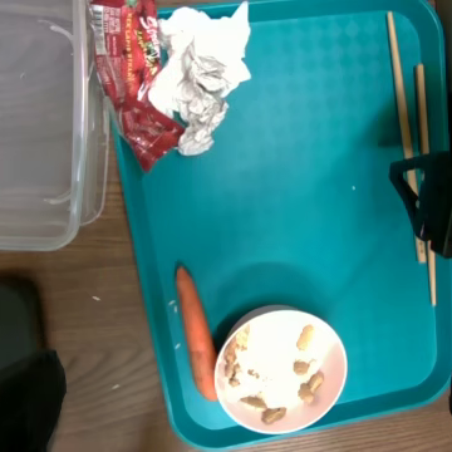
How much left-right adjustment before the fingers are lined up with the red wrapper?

Left 0.101m

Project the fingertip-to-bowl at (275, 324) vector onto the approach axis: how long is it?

0.239m

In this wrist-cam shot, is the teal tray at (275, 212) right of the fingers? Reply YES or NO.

YES

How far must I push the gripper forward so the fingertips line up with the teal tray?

0.281m

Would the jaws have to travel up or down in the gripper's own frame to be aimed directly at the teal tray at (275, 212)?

Down

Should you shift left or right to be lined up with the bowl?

Right

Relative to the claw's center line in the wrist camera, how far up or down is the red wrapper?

Up 0.079m

